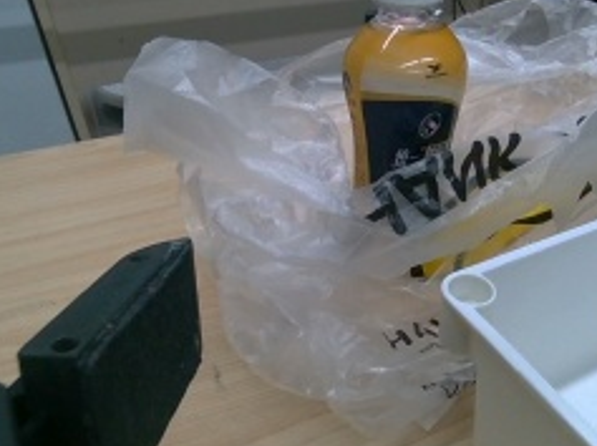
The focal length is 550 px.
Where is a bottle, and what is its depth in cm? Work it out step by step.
Position in the image: (404, 61)
Edge pixels: (342, 73), (465, 60)
Size in pixels = √((465 − 342)² + (73 − 60)²) = 124 px
Physical size ≈ 5.6 cm
Distance = focal length × physical size ÷ size in pixels = 550 × 5.6 ÷ 124 = 24.8 cm
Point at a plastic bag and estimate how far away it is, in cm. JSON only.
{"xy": [568, 149], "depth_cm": 22.2}
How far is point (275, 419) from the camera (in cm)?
24.4
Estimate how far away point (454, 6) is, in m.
1.625
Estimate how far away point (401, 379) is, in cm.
21.4
